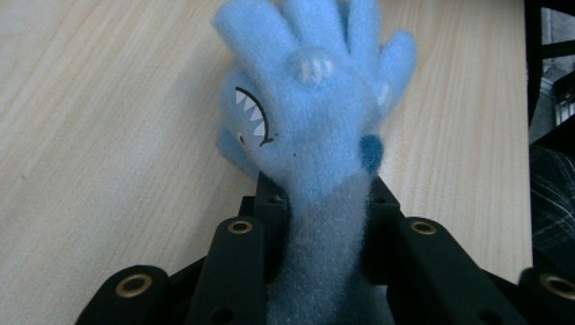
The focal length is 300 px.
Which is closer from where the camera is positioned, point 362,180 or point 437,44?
point 362,180

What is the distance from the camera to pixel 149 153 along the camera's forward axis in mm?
111

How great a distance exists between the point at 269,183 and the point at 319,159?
0.055 ft

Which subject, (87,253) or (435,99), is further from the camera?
(435,99)

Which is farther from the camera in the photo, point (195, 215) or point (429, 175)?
point (429, 175)

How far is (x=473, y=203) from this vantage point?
0.135m

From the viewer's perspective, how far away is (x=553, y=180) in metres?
0.188

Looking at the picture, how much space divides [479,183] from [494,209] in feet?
0.043

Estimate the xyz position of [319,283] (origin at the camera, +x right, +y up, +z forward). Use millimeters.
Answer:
(8, -31, 74)

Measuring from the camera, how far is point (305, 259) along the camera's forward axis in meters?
0.076

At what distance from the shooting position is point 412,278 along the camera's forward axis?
0.061 metres

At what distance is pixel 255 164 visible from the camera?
0.092 metres

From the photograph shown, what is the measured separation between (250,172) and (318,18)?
5.5cm

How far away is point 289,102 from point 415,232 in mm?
49

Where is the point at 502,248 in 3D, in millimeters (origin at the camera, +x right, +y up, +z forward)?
(96, -38, 130)

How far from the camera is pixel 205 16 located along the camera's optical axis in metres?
0.140

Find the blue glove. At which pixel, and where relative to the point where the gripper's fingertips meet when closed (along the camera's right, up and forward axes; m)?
[308,129], offset (-0.003, 0.017, -0.027)

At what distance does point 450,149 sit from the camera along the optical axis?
0.143m
